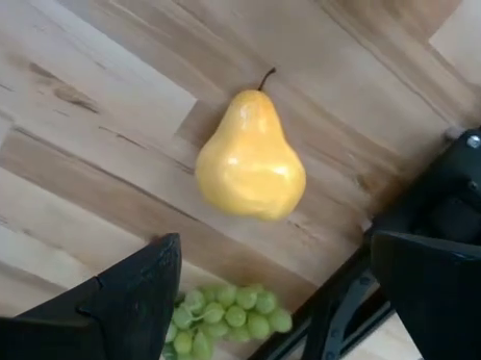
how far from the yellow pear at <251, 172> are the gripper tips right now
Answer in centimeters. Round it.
11 cm
